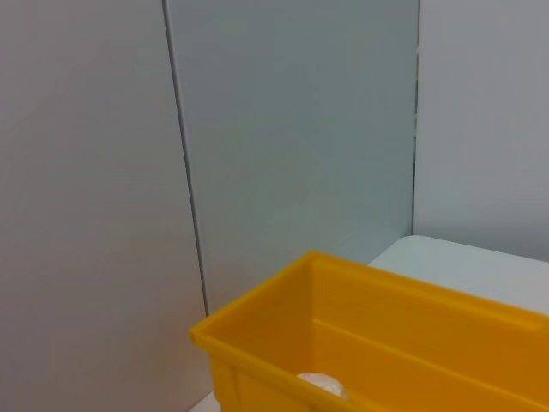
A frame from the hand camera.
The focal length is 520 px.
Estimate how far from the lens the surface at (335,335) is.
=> 428mm
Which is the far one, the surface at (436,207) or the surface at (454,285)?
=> The surface at (436,207)
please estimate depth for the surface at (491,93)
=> 663mm
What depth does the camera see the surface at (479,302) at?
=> 350mm
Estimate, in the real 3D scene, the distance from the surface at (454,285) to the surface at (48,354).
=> 439mm
